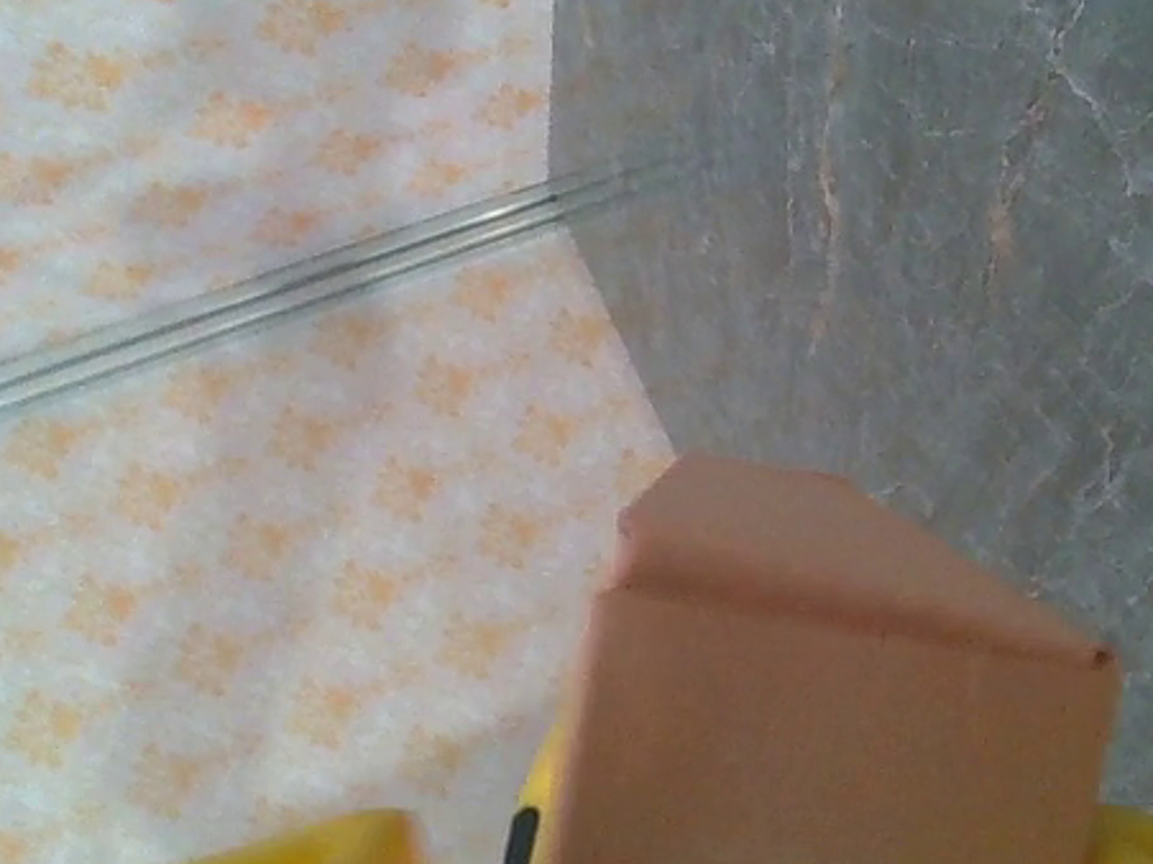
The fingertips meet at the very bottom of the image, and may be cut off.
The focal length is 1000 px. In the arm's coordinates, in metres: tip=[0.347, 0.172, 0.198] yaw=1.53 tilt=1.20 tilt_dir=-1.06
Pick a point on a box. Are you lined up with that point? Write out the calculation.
Box: pixel (816, 837)
Where the gripper would land if lowered vertically: right of the image
Offset right in the image ≈ 0.006 m (measured in the arm's xy plane; from this camera angle, the point appears left of the landing spot)
Offset up in the image ≈ 0.018 m
Image right, in the arm's axes = (cos(yaw), sin(yaw)) = (cos(1.53), sin(1.53)) = (0.041, 0.999)
Image up, in the arm's axes = (-sin(yaw), cos(yaw)) = (-0.999, 0.041)
Move = offset right × image right + offset up × image up = 0.006 × (0.041, 0.999) + 0.018 × (-0.999, 0.041) = (-0.018, 0.007) m
Target = tip + move = (0.347, 0.172) + (-0.018, 0.007) = (0.329, 0.179) m
Length of the move = √((-0.018)² + 0.007²) = 0.019 m
Lined up (within 0.02 m)? 0.019 < 0.02, so yes
